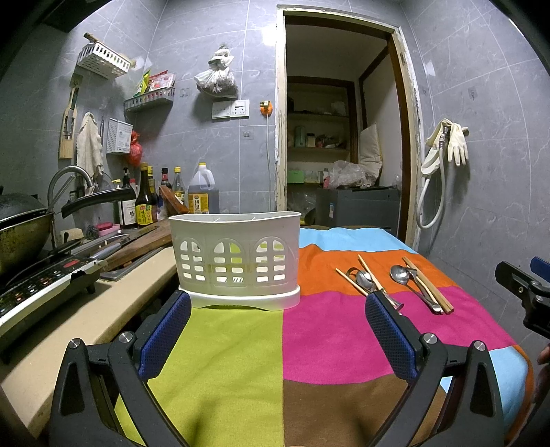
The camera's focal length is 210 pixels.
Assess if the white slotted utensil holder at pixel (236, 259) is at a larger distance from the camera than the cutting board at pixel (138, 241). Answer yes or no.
no
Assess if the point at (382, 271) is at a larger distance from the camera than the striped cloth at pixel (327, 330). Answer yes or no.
yes
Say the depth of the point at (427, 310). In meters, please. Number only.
0.239
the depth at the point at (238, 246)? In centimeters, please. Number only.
25.7
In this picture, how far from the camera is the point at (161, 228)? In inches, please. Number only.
23.6
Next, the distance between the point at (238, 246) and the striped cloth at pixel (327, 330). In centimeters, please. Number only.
15.1
